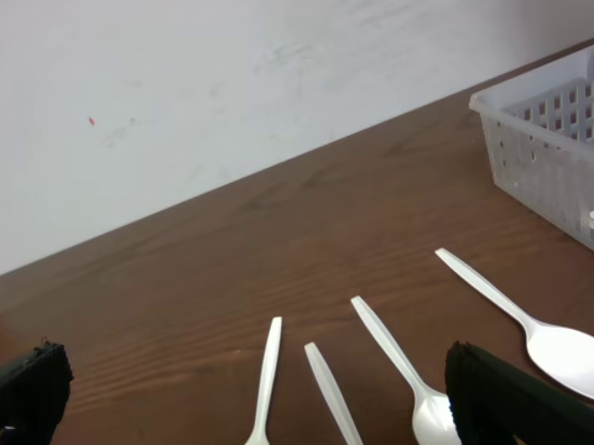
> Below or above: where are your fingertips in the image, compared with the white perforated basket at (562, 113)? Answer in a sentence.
In the image, the fingertips are below the white perforated basket at (562, 113).
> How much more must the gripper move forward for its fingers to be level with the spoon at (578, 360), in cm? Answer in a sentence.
Moving straight along its axis, the tool tip reaches the level of the spoon at (578, 360) after 9.3 cm.
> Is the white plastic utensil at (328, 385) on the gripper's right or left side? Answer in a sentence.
The white plastic utensil at (328, 385) lies to the gripper's right.
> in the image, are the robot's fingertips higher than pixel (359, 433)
Yes.
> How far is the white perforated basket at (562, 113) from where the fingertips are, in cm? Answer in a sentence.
Distance from the claw tips to the white perforated basket at (562, 113) is estimated at 39.8 cm.
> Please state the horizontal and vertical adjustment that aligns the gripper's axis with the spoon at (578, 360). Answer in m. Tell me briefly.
Shift 0.180 m right and 0.092 m down.
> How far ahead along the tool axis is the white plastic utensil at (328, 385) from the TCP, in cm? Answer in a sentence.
Along where the gripper points, the separation between its tips and the white plastic utensil at (328, 385) is 12.7 cm.
